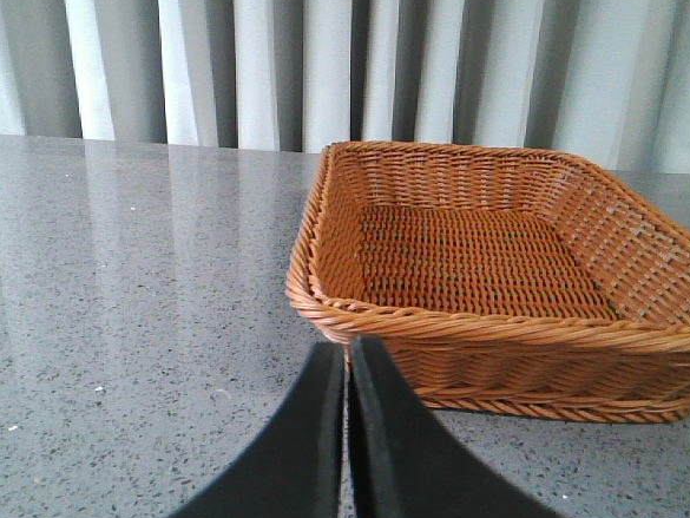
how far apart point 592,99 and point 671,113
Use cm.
My estimate is 11.1 centimeters.
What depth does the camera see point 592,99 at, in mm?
Point 592,99 sits about 719 millimeters away.
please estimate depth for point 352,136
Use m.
Depth: 0.784 meters.
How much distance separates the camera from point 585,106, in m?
That's 0.727 meters.
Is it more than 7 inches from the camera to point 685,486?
yes
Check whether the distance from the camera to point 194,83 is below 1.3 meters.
yes
